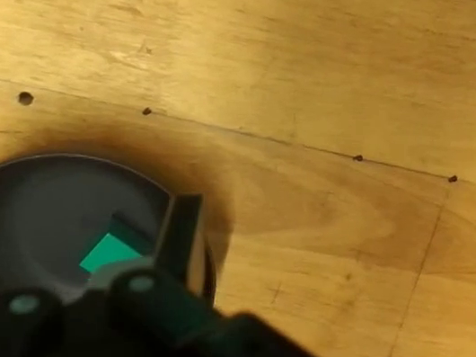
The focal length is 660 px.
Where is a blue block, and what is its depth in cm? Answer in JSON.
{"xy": [110, 252], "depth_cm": 42.4}
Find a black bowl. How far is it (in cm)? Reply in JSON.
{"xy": [4, 217], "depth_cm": 43.0}
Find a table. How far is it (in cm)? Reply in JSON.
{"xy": [308, 47], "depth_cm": 41.9}
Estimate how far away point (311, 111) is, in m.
0.432
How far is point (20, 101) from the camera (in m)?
0.424
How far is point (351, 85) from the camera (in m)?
0.427
